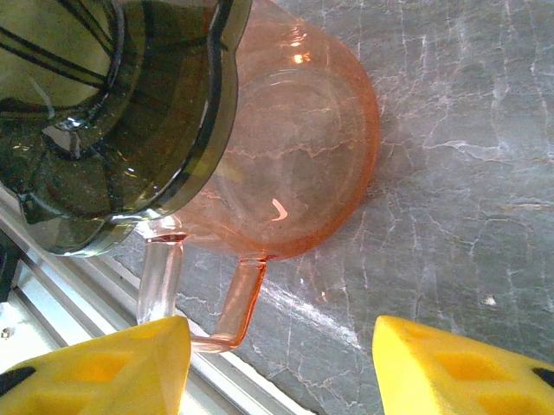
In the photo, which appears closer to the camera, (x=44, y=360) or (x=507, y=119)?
(x=44, y=360)

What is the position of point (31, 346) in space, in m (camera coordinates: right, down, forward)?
(-0.203, 0.115, 0.273)

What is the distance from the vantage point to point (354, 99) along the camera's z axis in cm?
14.4

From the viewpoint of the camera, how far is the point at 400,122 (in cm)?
13.5

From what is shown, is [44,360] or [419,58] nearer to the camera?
[44,360]

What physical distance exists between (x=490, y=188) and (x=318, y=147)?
6.7 cm

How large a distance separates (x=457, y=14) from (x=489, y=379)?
0.416ft

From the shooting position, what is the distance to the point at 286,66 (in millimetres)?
155

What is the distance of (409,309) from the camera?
127 millimetres

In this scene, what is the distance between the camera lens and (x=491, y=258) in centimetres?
11.5

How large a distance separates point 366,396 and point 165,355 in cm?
9.3

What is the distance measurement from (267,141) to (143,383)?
109mm

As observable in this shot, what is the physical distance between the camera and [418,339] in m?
0.075

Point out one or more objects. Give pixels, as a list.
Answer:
- smoky dark dripper [131, 113]
- pink glass cup [299, 156]

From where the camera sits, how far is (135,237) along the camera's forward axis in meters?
0.217

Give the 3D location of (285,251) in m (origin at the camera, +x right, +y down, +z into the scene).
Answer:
(0.002, 0.021, 0.154)

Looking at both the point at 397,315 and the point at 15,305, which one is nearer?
the point at 397,315

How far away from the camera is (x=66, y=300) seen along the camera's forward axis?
0.831ft
